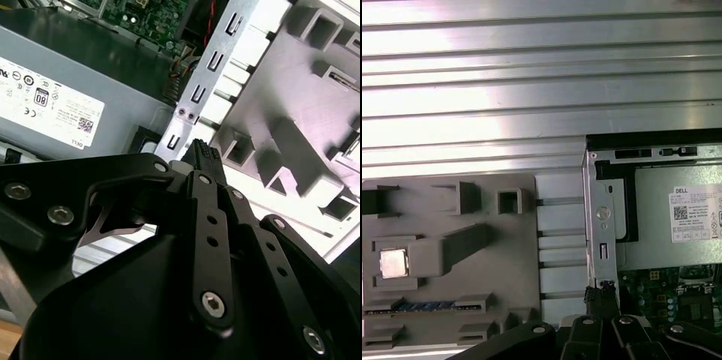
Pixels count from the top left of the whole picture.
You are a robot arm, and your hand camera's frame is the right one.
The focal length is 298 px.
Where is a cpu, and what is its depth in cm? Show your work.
Location: (394, 263)
Edge pixels: (392, 250), (395, 277)
Apparent size = sqrt((395 - 392)**2 + (277 - 250)**2) = 27 px
Real size ~ 3.3 cm
Depth = focal length * real size / apparent size = 298 * 3.3 / 27 = 36.4 cm
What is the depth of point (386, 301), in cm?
35.5
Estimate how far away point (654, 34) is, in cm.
39.3
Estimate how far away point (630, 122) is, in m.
0.388
